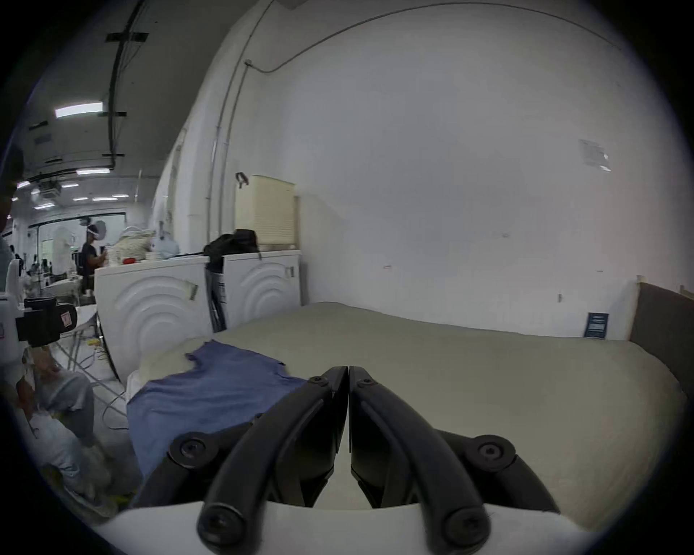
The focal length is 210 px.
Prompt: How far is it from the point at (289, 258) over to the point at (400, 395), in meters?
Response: 1.06 m

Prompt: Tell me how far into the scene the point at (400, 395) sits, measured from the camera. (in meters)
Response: 0.45 m

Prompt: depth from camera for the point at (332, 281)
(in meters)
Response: 1.38 m

